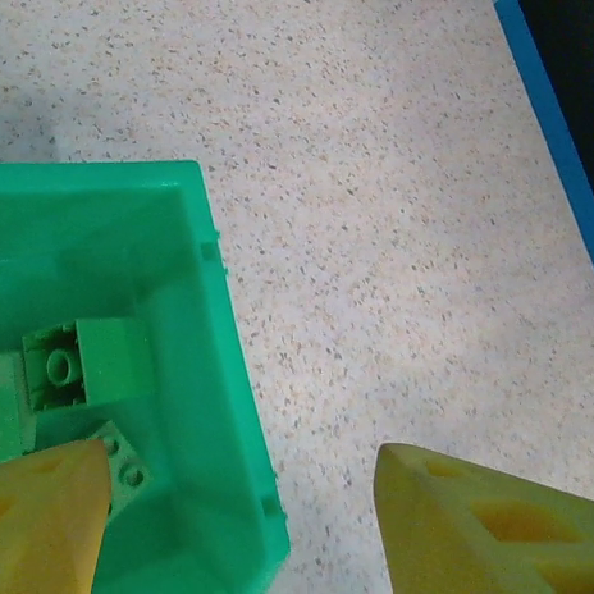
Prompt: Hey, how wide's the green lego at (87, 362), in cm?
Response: 3.1 centimeters

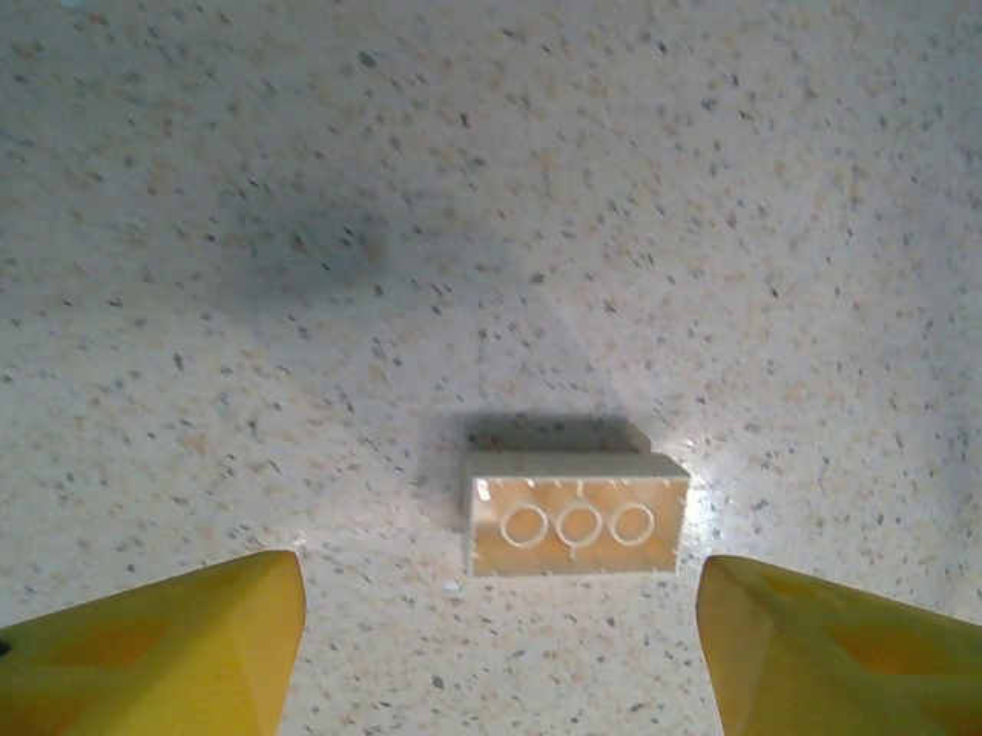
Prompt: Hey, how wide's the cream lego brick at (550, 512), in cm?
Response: 3.5 centimeters

